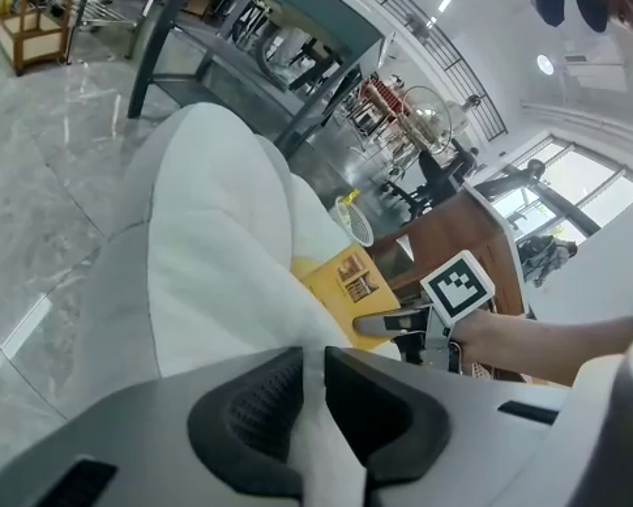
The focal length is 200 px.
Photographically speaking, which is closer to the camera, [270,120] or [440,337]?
[440,337]

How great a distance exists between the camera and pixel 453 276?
0.210 metres

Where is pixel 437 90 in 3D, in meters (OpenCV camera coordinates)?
(3.228, -4.292, 3.820)

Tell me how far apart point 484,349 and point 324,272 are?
0.869ft

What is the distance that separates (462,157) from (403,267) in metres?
0.858

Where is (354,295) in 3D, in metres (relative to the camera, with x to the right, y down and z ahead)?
(0.061, 0.069, 0.312)

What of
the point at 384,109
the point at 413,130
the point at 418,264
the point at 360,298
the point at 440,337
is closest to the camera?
the point at 440,337

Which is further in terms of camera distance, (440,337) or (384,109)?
(384,109)

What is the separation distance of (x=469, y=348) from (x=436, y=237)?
26.72 inches

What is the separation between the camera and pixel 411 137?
1287 mm

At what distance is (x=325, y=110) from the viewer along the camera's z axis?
2.344 feet

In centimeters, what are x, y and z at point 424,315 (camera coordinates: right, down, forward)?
(14.0, 8.0, 23.0)

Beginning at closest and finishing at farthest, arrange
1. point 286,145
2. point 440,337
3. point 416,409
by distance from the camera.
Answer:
point 416,409
point 440,337
point 286,145

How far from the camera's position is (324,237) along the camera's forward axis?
0.625 metres

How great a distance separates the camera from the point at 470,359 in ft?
0.669

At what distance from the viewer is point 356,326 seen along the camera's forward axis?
29.1 cm

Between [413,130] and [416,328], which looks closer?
[416,328]

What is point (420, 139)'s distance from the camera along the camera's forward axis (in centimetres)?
124.3

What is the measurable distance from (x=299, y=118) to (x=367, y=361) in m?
0.595

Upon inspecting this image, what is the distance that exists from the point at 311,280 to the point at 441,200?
1497 mm

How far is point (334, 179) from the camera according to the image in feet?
3.155

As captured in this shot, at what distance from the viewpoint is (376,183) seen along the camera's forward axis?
1495 mm

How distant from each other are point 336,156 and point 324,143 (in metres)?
0.104
